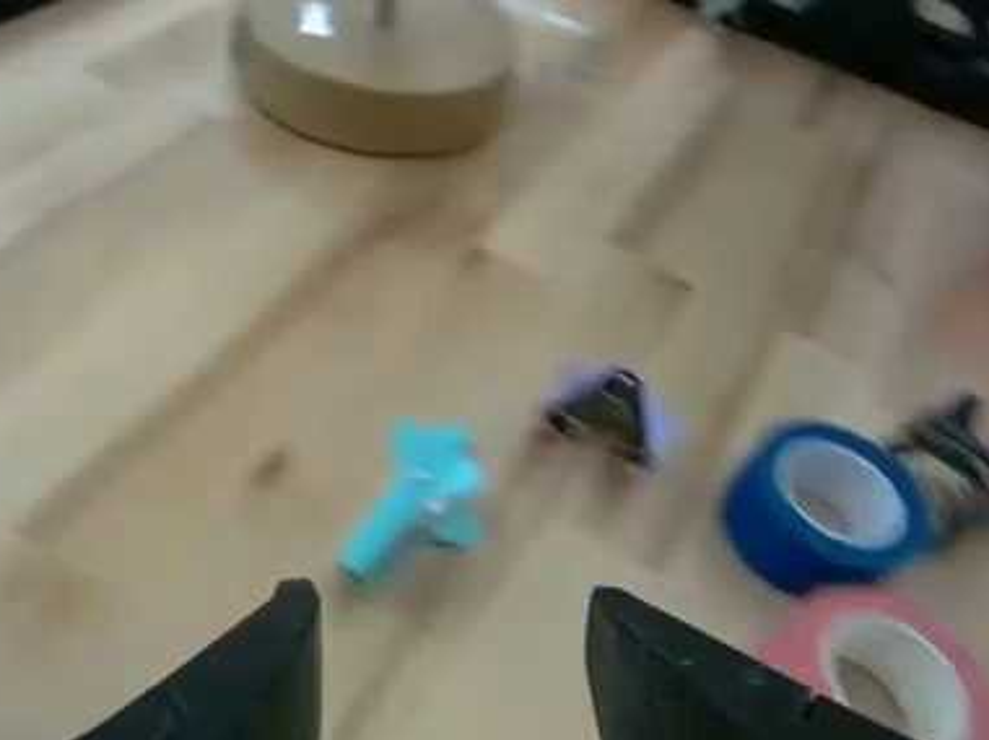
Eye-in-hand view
If this image were displayed mirrored, would the blue roll at (x=826, y=505) show up on the left or right half?
=> left
Which way should the gripper move sideways to bump into the pink tape roll at (x=855, y=624), left or right, from the camera's view?
=> right
In the picture, is moving to the pink tape roll at (x=855, y=624) from the centre a move towards or away from the right edge?
=> towards
To move the blue roll at (x=826, y=505) toward the frame edge it is already nearest, should the wrist yaw right or left?
=> left
